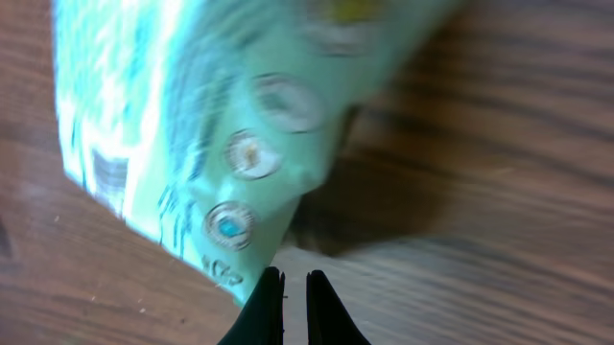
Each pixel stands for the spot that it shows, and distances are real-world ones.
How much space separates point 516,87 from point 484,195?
0.028 metres

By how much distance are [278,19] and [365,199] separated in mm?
54

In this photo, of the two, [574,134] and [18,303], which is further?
[18,303]

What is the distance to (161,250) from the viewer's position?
13.0 centimetres

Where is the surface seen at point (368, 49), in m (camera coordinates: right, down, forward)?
(0.015, -0.028, 0.071)

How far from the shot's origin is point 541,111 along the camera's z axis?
7.0 cm

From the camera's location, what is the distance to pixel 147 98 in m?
0.077

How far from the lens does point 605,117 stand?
0.067 metres

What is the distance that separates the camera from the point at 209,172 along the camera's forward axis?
0.271 ft

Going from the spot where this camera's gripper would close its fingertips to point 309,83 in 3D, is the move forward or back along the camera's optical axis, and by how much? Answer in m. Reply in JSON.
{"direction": "back", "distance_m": 0.021}

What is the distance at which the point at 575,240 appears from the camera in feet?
0.259

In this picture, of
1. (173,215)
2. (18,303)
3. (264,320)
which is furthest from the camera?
(18,303)

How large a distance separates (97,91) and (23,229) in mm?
125

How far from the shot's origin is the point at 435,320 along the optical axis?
0.103 meters

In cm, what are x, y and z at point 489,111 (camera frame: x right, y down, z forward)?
(4.4, -1.4, 7.3)

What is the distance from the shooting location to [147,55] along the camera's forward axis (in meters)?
0.074

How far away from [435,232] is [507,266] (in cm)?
2.2

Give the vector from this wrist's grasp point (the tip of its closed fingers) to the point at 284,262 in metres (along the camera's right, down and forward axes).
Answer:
(-0.007, -0.002, 0.017)

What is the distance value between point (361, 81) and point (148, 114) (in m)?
0.054

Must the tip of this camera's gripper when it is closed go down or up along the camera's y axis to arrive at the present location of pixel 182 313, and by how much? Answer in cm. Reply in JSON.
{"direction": "down", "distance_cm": 3.2}

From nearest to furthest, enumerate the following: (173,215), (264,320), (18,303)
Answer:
(264,320) < (173,215) < (18,303)

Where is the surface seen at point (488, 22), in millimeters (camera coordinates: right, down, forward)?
(39, -32, 66)

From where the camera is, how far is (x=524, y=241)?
83 mm

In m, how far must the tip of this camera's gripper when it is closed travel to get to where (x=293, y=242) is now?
0.016

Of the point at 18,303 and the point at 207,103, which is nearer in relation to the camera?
the point at 207,103

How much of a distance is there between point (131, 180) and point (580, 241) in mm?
122

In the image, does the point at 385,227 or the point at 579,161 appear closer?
the point at 579,161
